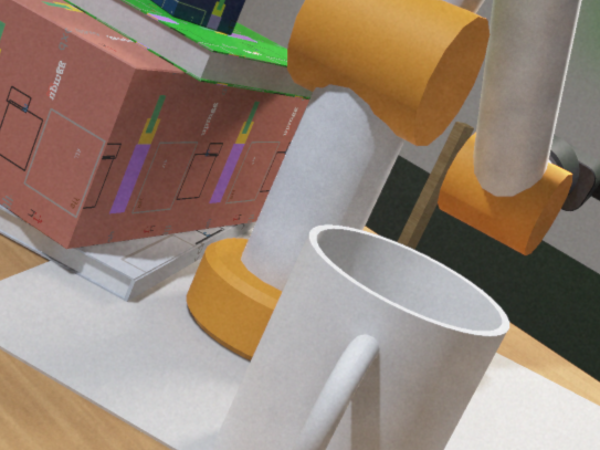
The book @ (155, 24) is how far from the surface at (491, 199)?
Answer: Best guess: 31.2 centimetres.
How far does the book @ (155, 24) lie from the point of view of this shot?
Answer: It's 53.0 centimetres away.
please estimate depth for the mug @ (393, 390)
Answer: The camera is 36.6 centimetres from the mug @ (393, 390).
